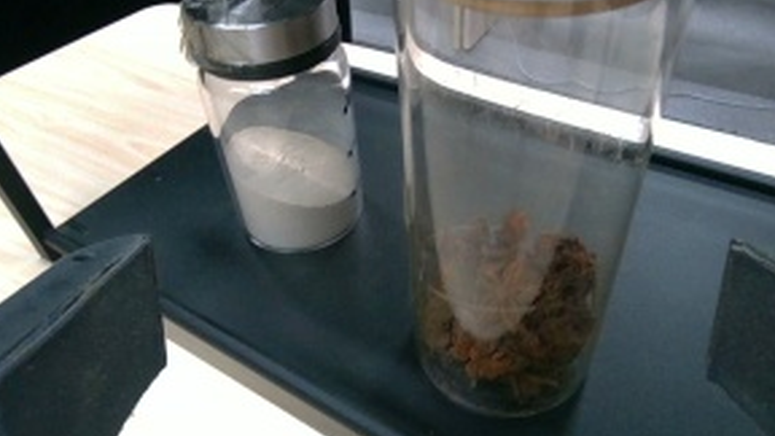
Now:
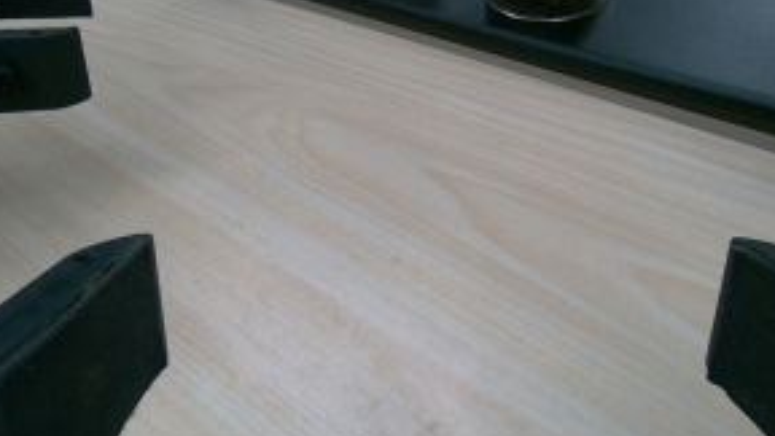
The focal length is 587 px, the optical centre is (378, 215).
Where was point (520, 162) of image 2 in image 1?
out of view
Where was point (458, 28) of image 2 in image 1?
[377, 434]
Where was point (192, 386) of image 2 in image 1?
out of view
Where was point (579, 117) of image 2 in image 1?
out of view
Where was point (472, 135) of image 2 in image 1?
out of view
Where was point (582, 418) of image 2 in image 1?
out of view
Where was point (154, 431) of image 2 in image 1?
out of view
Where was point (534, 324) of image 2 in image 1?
out of view
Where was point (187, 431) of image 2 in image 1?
out of view
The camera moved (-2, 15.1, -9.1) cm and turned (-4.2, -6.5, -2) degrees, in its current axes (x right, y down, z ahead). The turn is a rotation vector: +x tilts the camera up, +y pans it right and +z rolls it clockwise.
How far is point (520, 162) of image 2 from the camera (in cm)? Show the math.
Match in image 1: out of view, so can't triangulate
Depth by eye ≈ 23.2 cm
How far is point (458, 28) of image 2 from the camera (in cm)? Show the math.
Match in image 1: (377, 434)
Lens distortion: small
With the camera's turn undone = (377, 434) rotated by (4.2, 6.5, 2) degrees = (436, 388)
Disparity in y = 388 − 28 = 360 px
Pixels from centre = 388 − 215 = 173 px
Depth = (focal length × move down − pixels from centre × move ahead) / disparity = (587 × 15.1 − 173 × (-9.1)) / 360 = (8863.7 − (-1574.3)) / 360 = 10438 / 360 = 29.0 cm
